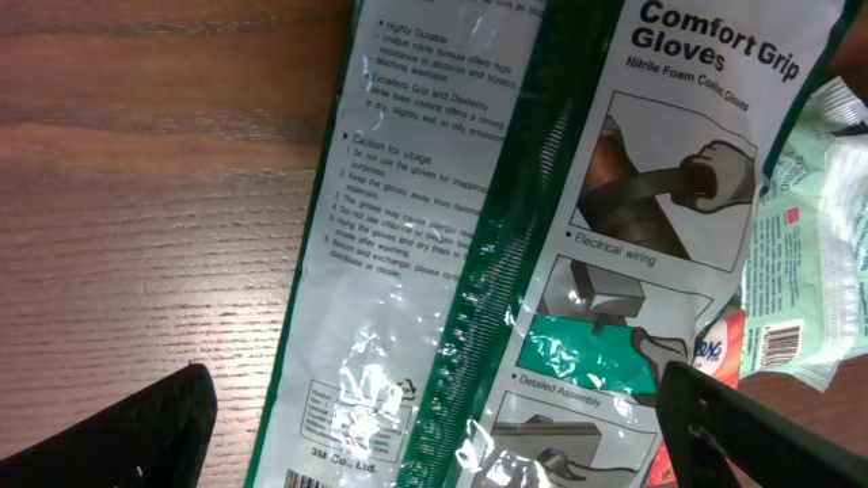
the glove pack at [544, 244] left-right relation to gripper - right
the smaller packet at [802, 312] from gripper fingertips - 0.167 meters
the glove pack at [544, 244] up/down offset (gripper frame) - up: 0.017 meters
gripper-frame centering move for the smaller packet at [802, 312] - right: 0.147 meters / down: 0.026 meters
